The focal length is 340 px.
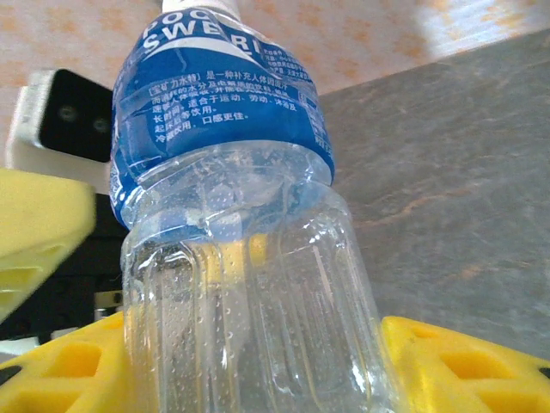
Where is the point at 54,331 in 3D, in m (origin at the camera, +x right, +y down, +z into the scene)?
(-0.107, 0.061, 0.159)

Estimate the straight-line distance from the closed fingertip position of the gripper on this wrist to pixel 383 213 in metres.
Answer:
0.369

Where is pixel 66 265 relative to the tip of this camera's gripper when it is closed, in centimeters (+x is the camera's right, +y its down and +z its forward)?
(-10.5, -0.5, 7.1)

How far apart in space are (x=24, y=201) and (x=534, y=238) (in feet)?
1.201

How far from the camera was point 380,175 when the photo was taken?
1.576ft

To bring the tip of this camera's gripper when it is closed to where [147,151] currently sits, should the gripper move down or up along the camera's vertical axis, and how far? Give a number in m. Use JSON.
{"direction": "up", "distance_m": 0.047}

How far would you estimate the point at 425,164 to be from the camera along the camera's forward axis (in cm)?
43.3

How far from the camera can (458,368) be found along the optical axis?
0.071 metres

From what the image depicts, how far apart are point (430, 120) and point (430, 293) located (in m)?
0.255

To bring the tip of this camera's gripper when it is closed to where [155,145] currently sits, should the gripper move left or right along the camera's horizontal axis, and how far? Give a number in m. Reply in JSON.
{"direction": "left", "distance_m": 0.029}

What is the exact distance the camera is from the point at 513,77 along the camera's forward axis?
0.416 m

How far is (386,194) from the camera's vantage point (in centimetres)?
45.3

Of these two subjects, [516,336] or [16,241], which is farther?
[516,336]

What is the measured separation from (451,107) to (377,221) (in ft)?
0.629

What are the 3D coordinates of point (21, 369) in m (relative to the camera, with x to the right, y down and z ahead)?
(-0.049, 0.031, 0.063)

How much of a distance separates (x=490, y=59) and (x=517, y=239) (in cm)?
28.5

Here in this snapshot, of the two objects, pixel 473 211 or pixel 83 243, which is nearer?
pixel 83 243

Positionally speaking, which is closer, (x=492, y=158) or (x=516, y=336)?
(x=516, y=336)

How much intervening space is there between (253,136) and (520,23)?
1.758ft

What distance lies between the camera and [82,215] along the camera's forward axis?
93 mm

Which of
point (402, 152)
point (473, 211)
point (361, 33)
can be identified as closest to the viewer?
point (473, 211)

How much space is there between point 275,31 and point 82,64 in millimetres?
394

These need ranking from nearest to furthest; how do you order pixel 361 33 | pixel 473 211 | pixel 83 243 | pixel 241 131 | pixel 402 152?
pixel 241 131 → pixel 83 243 → pixel 473 211 → pixel 402 152 → pixel 361 33

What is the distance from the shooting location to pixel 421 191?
0.415 m

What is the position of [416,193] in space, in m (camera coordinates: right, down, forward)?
(0.173, -0.013, 0.419)

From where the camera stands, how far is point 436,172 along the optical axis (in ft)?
1.362

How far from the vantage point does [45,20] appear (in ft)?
2.061
